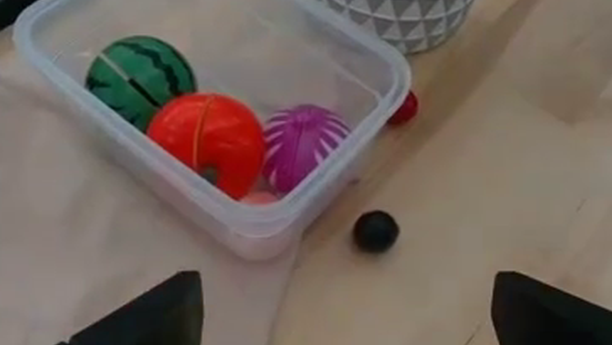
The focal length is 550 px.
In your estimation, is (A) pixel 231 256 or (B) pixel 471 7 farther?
(B) pixel 471 7

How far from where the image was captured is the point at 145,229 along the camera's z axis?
300 mm

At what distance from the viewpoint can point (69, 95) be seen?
252mm

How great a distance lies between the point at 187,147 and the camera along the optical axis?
25.9cm

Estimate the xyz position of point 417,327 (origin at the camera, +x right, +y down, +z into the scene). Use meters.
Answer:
(0.060, 0.084, 0.290)

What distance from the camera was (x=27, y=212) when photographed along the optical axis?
0.294 metres

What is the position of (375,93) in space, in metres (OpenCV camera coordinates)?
(0.037, -0.041, 0.291)

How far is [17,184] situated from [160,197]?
79 millimetres

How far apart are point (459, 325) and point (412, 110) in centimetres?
13.9

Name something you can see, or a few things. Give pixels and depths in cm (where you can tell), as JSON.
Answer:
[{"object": "dark ball", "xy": [377, 231], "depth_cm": 30.0}, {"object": "tub", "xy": [200, 88]}]

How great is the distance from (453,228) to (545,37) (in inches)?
7.75

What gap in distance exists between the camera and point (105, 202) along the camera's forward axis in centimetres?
30.5

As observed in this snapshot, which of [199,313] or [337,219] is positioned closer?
[199,313]

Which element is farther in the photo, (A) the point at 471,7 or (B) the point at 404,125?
(A) the point at 471,7

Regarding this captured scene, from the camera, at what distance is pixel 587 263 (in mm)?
321

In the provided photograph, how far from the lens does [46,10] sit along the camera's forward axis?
0.882ft

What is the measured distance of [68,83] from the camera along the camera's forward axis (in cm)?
25.4

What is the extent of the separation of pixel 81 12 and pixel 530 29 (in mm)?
327
